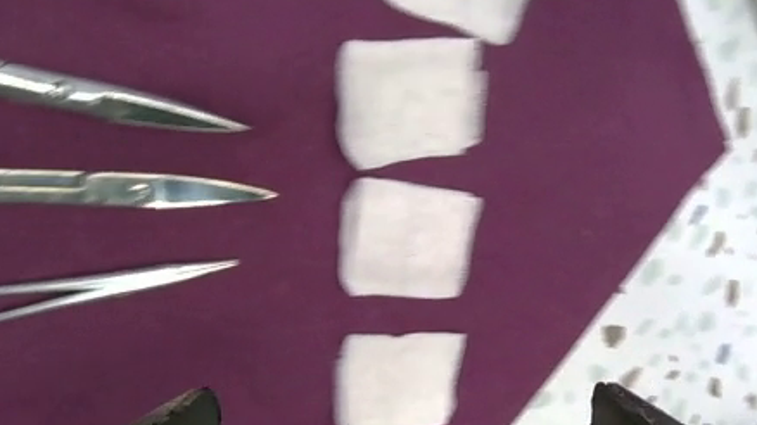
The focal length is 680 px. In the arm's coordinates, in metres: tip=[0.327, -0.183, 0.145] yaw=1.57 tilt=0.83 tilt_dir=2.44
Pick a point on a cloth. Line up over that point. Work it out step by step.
Cloth: at (410, 95)
Going straight down, the gripper lands at: (217, 281)
Gap right in the image ≈ 0.085 m
Gap up in the image ≈ 0.068 m
Image right, in the arm's axes = (cos(yaw), sin(yaw)) = (cos(1.57), sin(1.57)) = (0.001, 1.000)
Image up, in the arm's axes = (-sin(yaw), cos(yaw)) = (-1.000, 0.001)
Move = gap right * image right + gap up * image up = 0.085 * (0.001, 1.000) + 0.068 * (-1.000, 0.001) = (-0.068, 0.085) m
New position = tip + move = (0.327, -0.183) + (-0.068, 0.085) = (0.259, -0.098) m
Distance to move = sqrt((-0.068)^2 + 0.085^2) = 0.109 m
Lined up before moving (within 0.02 m)? 0.109 >= 0.02, so no
